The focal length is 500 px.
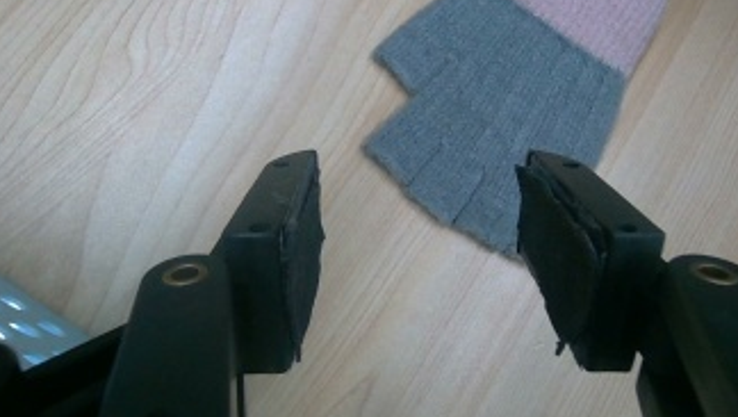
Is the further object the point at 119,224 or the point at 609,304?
the point at 119,224

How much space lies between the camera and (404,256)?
20.3 cm

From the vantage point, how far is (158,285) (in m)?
0.073

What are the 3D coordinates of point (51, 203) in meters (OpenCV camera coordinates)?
(-0.121, -0.002, 0.193)

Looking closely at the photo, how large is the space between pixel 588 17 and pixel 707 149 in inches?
3.36

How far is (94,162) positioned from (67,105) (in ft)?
0.087

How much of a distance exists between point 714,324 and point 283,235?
0.202ft

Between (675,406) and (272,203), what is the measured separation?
70 millimetres

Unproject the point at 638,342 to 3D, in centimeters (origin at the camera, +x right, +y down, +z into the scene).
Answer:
(4.5, 2.2, 8.0)

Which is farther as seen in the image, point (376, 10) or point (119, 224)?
point (376, 10)

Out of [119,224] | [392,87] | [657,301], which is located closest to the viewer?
[657,301]

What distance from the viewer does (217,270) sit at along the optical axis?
0.076 metres

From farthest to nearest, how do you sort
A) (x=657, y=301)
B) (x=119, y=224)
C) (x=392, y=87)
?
(x=392, y=87)
(x=119, y=224)
(x=657, y=301)

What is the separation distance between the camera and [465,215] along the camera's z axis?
20.5 cm

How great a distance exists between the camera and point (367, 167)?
0.683 ft

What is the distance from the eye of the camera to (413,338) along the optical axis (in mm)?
197

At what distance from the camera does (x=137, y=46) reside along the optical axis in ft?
0.682

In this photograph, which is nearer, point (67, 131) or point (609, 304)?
point (609, 304)

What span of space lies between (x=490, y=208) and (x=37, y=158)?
18.1 cm

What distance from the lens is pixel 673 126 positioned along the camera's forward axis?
8.99 inches

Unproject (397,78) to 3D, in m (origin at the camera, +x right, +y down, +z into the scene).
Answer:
(0.013, -0.057, 0.217)

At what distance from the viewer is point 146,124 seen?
0.202m
